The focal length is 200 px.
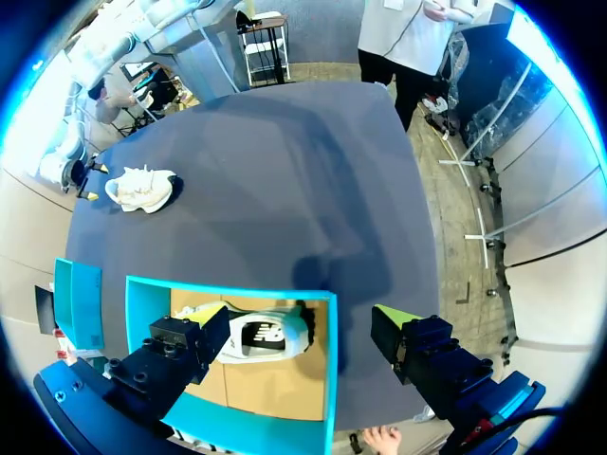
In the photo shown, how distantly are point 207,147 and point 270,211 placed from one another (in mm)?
303

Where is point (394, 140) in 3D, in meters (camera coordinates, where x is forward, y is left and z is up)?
(0.446, -0.241, 0.238)

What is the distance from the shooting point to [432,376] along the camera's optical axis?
0.044m

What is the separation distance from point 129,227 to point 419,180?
32.87 inches

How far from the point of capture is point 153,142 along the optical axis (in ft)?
1.837

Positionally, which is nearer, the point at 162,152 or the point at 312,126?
the point at 312,126

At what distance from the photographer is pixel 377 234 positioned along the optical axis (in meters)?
0.384

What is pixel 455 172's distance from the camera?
4.054 feet

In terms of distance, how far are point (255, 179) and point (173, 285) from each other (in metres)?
0.296

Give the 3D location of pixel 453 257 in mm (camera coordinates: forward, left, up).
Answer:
(1068, -1031, -172)

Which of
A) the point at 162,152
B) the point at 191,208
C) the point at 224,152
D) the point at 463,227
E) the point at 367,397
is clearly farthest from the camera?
the point at 463,227

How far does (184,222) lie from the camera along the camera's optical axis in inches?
17.26

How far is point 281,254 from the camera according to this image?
1.287ft

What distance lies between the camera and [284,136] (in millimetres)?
478

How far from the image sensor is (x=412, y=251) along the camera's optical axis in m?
0.367

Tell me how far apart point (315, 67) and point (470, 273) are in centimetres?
250.6

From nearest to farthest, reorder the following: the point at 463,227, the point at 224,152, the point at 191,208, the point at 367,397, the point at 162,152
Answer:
1. the point at 367,397
2. the point at 191,208
3. the point at 224,152
4. the point at 162,152
5. the point at 463,227

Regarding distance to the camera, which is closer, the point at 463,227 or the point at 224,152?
the point at 224,152

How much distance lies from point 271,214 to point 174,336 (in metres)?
0.365

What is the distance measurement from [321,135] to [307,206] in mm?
204

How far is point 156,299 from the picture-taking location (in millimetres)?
334

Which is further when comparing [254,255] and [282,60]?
[282,60]

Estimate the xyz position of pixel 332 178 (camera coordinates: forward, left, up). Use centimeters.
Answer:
(42.8, -6.8, 11.8)
